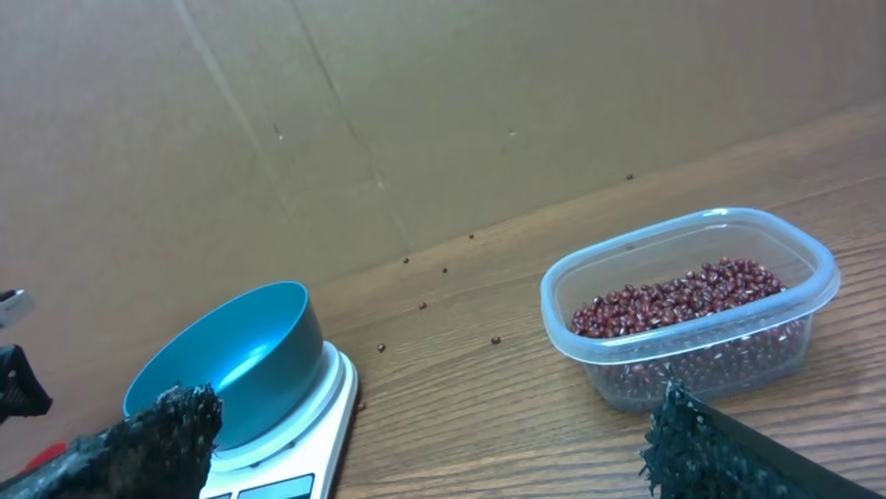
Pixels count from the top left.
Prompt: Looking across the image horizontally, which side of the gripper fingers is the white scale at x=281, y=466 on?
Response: left

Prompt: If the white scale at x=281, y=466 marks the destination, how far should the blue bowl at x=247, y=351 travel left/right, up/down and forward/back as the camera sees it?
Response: 7.7 cm right, 6.1 cm down, 11.8 cm back

